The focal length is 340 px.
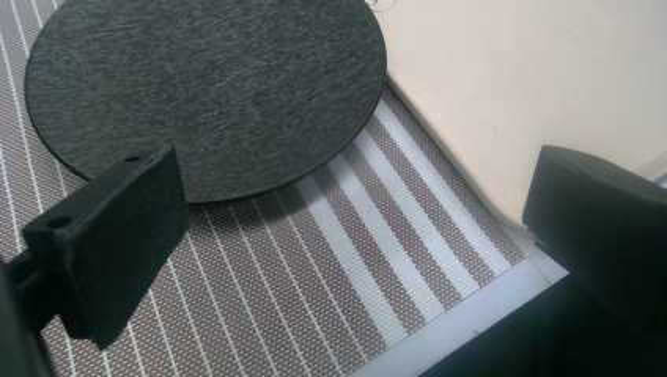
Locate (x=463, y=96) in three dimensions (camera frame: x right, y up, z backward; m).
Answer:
(0.087, 0.062, -0.228)

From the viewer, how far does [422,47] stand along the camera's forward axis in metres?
0.25

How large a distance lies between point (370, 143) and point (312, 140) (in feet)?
0.14

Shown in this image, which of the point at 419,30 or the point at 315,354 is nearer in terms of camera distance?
the point at 315,354

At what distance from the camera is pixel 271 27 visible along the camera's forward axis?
23.1 centimetres

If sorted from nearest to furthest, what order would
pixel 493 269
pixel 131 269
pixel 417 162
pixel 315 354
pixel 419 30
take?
pixel 131 269 → pixel 315 354 → pixel 493 269 → pixel 417 162 → pixel 419 30

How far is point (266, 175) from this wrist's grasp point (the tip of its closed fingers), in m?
0.08

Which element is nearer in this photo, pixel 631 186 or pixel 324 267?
pixel 631 186

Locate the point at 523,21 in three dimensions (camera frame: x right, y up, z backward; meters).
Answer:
(0.147, 0.131, -0.263)

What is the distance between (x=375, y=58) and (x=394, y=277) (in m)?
0.13

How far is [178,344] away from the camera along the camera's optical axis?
15.3 cm

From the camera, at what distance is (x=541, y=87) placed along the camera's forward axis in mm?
235

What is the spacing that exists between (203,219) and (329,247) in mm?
68

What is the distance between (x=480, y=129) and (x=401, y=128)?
0.165ft

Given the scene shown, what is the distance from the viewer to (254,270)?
171 mm

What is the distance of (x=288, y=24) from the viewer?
0.23 m

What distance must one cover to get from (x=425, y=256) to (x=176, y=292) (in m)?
0.13

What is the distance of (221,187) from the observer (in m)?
0.17

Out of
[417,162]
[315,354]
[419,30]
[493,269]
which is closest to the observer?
[315,354]

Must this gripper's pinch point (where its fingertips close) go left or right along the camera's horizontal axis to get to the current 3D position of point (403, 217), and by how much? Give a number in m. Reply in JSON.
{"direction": "right", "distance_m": 0.034}

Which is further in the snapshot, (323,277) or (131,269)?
(323,277)

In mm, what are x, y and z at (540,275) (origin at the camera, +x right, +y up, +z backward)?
(109, -46, -179)

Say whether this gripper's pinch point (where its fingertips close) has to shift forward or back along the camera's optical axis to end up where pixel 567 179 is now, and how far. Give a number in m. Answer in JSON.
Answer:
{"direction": "back", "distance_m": 0.031}

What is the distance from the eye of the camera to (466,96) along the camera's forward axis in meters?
0.23

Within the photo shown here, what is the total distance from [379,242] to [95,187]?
13.9 cm

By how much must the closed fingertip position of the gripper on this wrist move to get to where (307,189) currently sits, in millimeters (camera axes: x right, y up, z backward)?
(-19, -5, -85)

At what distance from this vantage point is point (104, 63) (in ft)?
0.68
